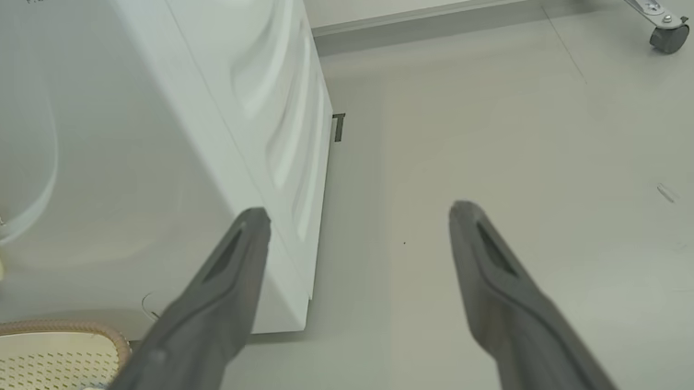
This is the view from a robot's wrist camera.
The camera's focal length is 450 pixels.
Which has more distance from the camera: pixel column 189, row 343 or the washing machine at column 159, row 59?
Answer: the washing machine at column 159, row 59
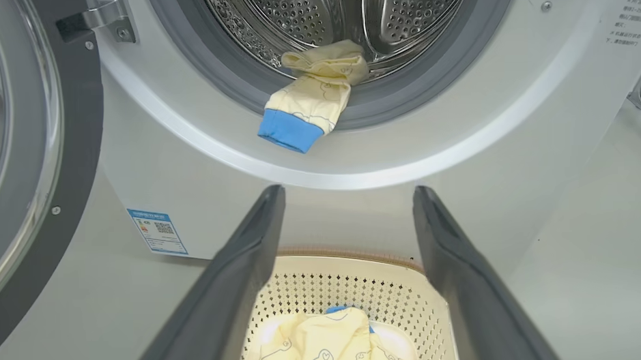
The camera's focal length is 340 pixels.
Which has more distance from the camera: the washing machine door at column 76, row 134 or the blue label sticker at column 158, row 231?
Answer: the blue label sticker
